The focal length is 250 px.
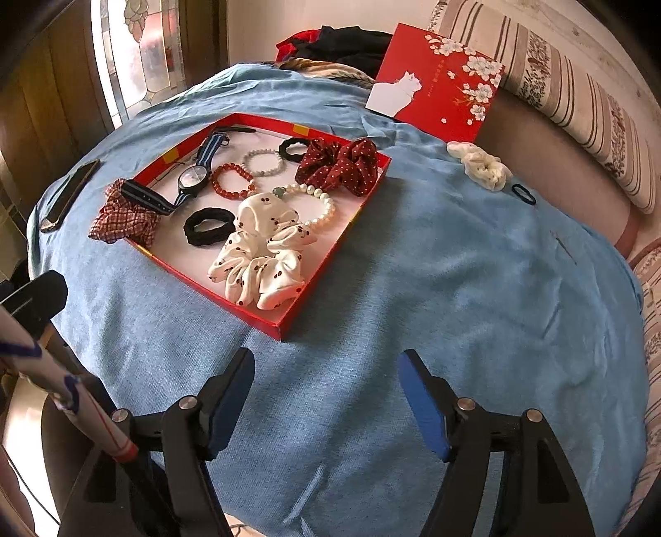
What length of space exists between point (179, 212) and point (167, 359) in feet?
0.509

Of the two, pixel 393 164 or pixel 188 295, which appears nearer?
pixel 188 295

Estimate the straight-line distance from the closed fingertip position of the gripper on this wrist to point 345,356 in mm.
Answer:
55

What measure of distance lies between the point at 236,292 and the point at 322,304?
6.8cm

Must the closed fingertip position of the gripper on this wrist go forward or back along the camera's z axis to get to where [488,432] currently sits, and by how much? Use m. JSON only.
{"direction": "back", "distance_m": 0.073}

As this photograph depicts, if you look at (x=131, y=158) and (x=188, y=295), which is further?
(x=131, y=158)

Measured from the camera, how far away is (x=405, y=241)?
250 mm

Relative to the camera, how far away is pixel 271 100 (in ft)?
1.389

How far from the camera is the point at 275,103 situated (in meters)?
0.416

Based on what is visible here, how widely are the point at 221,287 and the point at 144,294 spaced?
78 millimetres

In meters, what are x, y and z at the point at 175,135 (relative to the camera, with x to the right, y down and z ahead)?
(-0.261, -0.257, 0.326)

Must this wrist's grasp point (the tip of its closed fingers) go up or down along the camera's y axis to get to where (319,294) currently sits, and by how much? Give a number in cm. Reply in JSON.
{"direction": "up", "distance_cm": 2.9}

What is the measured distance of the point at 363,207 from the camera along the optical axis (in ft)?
0.830

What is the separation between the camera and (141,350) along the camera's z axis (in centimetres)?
16.1

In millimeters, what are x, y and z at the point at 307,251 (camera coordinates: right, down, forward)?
(-17, -29, 223)

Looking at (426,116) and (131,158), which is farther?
(426,116)

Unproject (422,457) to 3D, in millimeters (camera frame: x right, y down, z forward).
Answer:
(71, 128, 146)

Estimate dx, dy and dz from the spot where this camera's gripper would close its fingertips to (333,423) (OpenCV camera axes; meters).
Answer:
(0.003, 0.057, 0.025)

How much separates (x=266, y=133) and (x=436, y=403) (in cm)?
39.0

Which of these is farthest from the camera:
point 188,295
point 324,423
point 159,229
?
point 159,229

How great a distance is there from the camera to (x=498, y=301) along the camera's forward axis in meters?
0.228

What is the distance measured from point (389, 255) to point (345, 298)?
0.067 metres

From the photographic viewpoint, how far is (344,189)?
10.79 inches

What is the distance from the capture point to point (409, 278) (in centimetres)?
22.6

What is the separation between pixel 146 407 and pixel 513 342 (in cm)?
33.8

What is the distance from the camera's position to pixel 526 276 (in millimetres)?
248

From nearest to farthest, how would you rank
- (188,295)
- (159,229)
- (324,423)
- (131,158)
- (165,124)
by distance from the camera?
(324,423), (188,295), (159,229), (131,158), (165,124)
